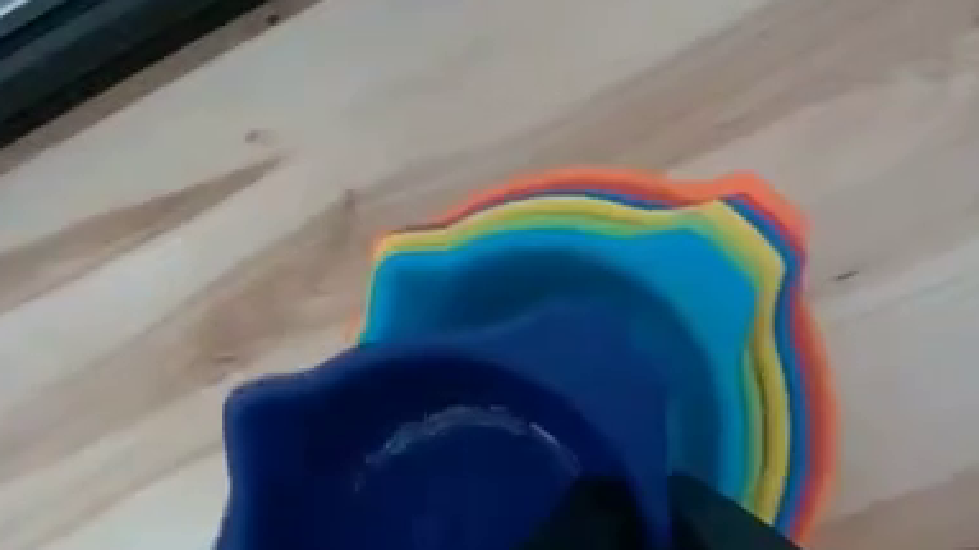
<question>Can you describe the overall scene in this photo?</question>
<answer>Several colourful containers with wavy, cornered rims sit one inside another on a pale wooden surface with brown grain. A dark blue container is in front of them, near the bottom of the view. A dark edge crosses the top left corner.</answer>
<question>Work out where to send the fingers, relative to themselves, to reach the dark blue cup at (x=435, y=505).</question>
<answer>2.7 centimetres left, 0.1 centimetres up, 0.1 centimetres forward</answer>
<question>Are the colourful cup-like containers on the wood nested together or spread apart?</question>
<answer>They are nested together, one inside another.</answer>
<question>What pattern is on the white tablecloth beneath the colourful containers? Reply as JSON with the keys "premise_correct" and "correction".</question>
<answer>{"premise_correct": false, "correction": "There is no white tablecloth; the containers are on a bare wooden surface with visible grain."}</answer>
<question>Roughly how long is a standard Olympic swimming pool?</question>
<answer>A standard Olympic swimming pool is 50 metres long.</answer>
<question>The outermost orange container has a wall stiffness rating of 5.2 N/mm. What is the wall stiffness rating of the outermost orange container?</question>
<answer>5.2 N/mm</answer>
